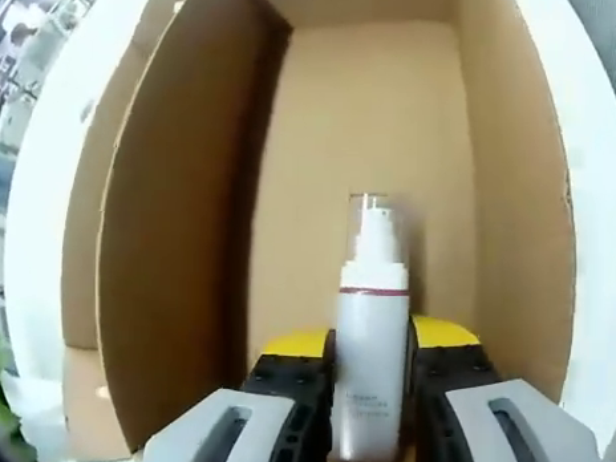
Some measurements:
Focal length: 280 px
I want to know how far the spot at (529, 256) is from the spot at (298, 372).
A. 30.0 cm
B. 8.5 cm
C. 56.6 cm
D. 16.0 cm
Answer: B
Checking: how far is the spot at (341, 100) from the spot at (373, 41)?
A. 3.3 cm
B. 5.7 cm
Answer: B
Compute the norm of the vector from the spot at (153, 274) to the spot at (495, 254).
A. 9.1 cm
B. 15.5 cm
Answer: B
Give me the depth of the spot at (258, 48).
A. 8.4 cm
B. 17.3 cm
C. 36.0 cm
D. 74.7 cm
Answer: B
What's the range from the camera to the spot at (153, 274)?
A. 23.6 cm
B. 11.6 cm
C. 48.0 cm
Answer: B
